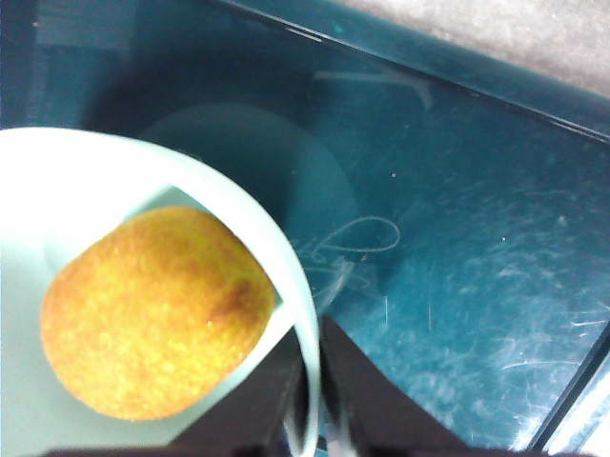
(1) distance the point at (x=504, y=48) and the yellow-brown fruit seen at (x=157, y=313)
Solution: 4.6 in
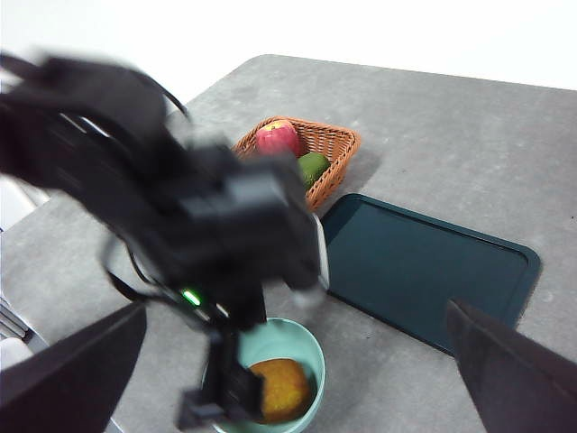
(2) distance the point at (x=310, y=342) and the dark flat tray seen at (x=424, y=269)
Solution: 6.7 in
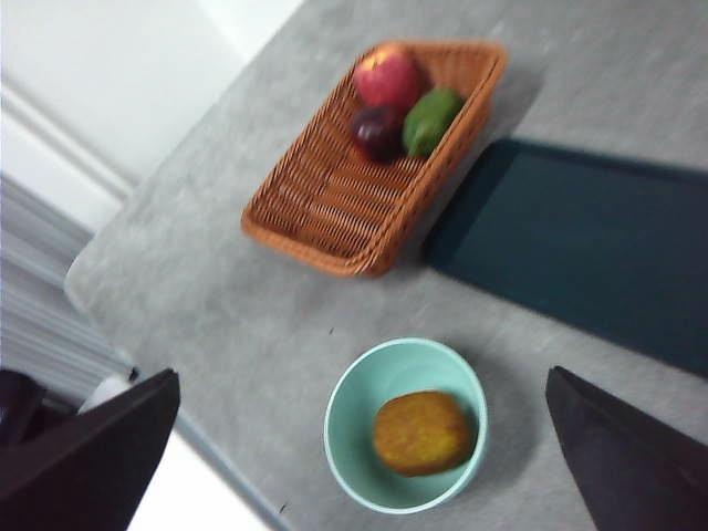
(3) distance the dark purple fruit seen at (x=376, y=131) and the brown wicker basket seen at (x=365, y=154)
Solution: 1.3 in
